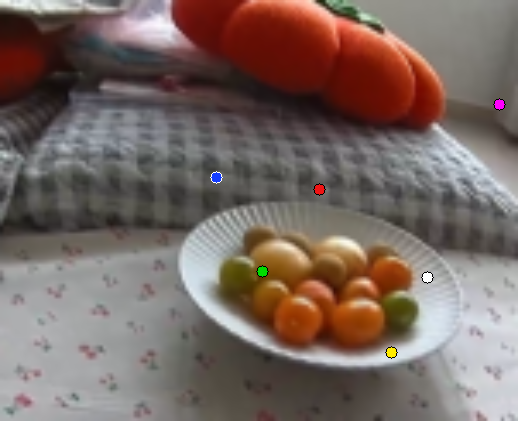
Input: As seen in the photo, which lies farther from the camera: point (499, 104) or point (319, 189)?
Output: point (499, 104)
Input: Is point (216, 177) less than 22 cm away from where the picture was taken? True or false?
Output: false
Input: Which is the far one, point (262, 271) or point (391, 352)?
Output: point (262, 271)
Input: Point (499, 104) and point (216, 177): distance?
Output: approx. 230.4 cm
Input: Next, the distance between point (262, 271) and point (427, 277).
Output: approx. 13.5 cm
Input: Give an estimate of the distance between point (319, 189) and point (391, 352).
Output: approx. 21.7 cm
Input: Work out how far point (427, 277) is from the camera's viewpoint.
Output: approx. 42.4 cm
